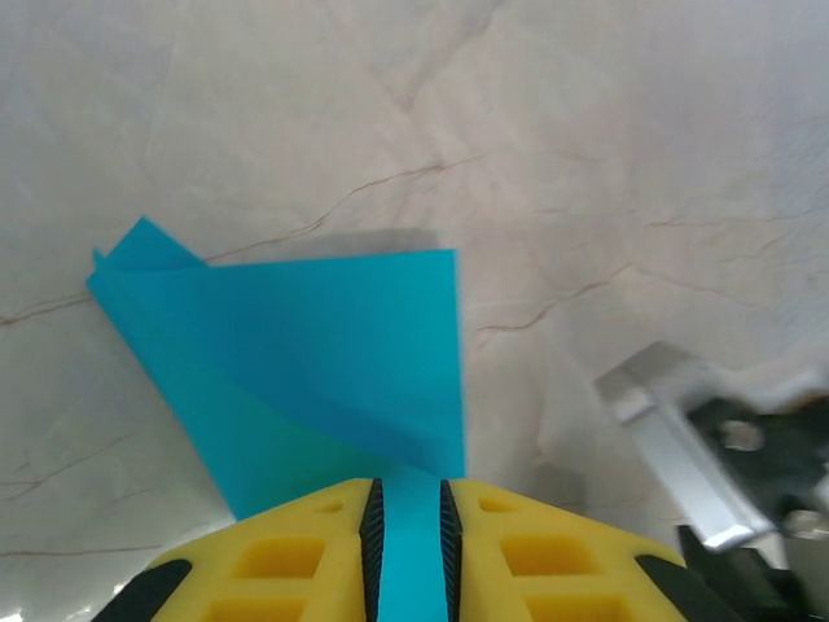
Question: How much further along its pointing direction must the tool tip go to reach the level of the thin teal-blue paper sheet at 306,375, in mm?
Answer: 29 millimetres

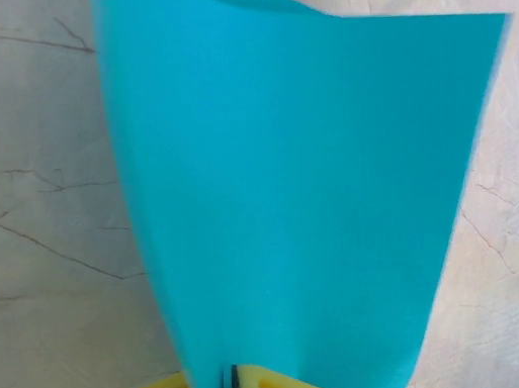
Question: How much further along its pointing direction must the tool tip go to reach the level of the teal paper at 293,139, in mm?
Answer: 50 millimetres

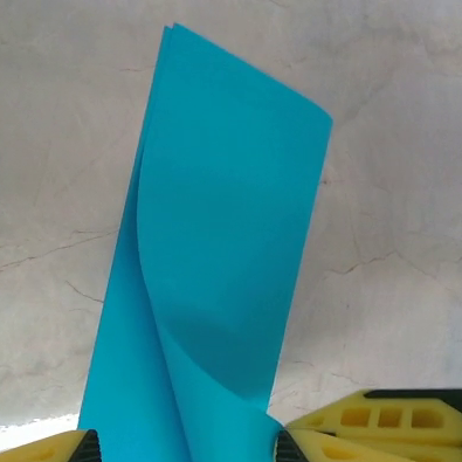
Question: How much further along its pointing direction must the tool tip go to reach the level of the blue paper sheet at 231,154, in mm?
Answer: 125 millimetres

